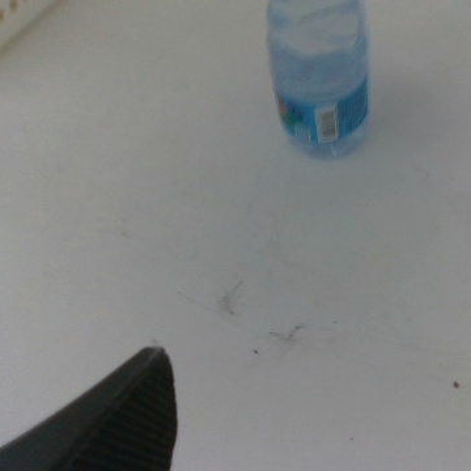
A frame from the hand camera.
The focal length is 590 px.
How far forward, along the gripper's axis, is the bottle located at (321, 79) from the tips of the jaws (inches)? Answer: About 10.8 in.
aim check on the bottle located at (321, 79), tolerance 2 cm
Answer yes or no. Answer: No.
